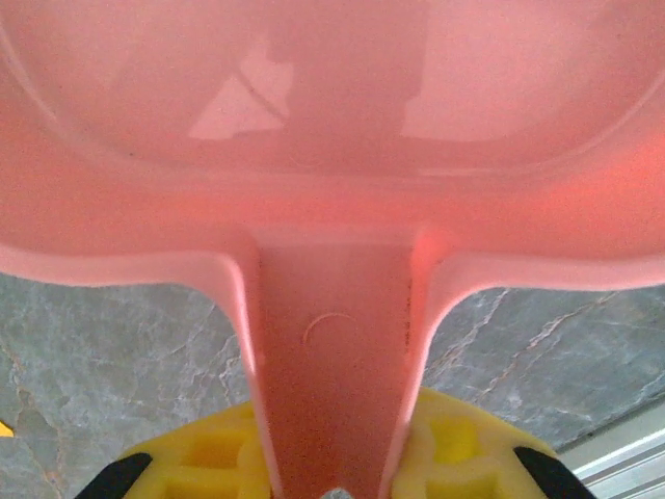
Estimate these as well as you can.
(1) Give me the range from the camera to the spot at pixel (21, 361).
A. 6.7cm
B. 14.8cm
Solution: B
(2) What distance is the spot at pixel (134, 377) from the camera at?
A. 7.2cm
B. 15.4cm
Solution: B
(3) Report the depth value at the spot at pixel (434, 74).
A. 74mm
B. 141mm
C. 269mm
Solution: A
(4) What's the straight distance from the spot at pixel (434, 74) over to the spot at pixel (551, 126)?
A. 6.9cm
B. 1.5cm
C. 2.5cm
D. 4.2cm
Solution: C
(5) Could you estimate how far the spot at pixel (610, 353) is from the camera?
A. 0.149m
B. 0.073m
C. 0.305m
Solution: A
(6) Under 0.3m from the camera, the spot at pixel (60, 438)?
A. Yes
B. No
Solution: A
